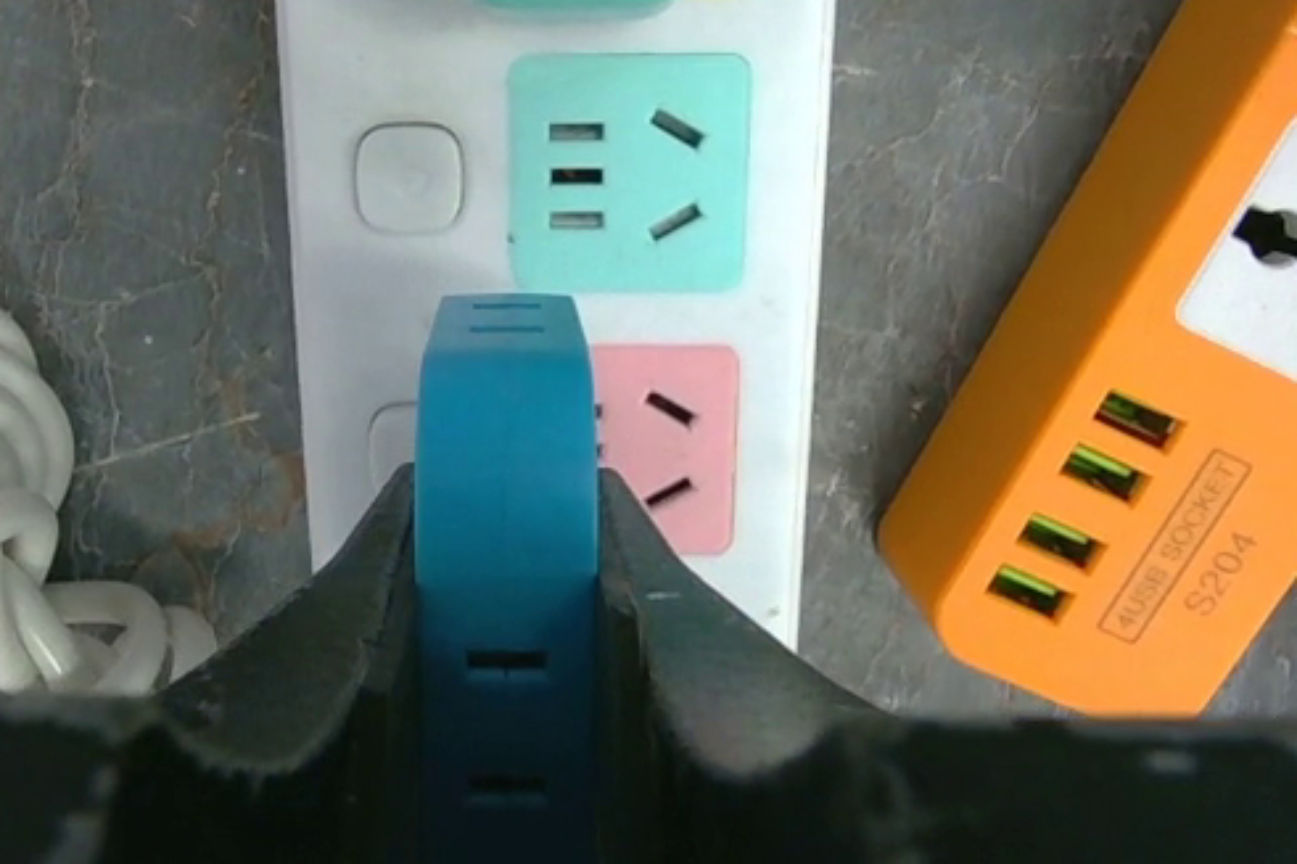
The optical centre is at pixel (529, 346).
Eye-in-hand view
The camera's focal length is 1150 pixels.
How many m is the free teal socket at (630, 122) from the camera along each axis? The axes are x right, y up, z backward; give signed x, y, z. (0.014, 0.031, -0.161)
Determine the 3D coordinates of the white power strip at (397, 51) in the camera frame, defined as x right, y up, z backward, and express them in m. (-0.018, 0.041, -0.159)
